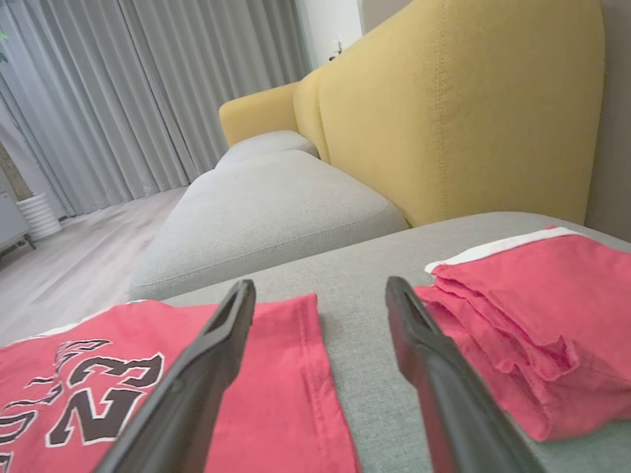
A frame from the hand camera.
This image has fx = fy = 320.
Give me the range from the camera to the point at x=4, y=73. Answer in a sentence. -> The estimated depth of the point at x=4, y=73 from the camera is 3012 millimeters.
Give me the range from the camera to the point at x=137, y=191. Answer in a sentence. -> The estimated depth of the point at x=137, y=191 from the camera is 3562 millimeters.
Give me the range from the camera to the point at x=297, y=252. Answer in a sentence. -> The estimated depth of the point at x=297, y=252 from the camera is 585 millimeters.
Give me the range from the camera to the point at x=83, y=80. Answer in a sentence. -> The estimated depth of the point at x=83, y=80 from the camera is 3135 millimeters.
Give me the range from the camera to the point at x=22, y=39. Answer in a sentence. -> The estimated depth of the point at x=22, y=39 from the camera is 2955 millimeters.
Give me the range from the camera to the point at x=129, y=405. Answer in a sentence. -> The estimated depth of the point at x=129, y=405 from the camera is 209 millimeters.
